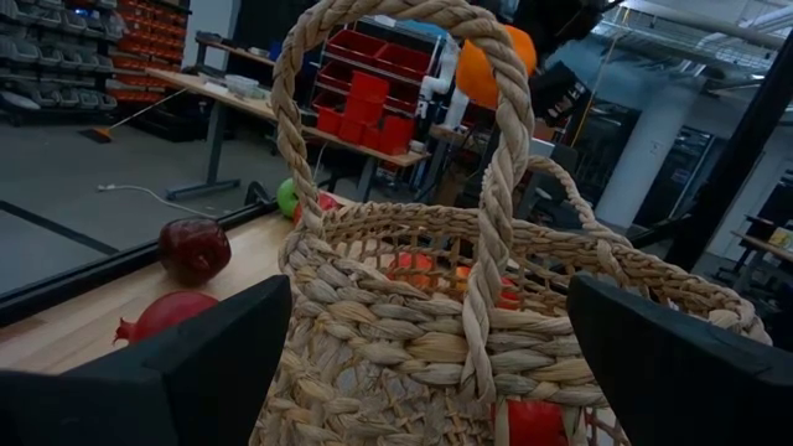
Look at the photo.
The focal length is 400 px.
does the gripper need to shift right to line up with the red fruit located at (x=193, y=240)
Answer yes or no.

No

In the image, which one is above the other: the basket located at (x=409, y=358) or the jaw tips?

The jaw tips

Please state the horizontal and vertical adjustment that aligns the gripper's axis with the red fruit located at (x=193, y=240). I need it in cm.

Left 24.1 centimeters, down 11.2 centimeters

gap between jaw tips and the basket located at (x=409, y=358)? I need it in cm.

3.9 centimeters

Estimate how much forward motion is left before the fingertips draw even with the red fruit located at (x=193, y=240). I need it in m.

0.316 meters

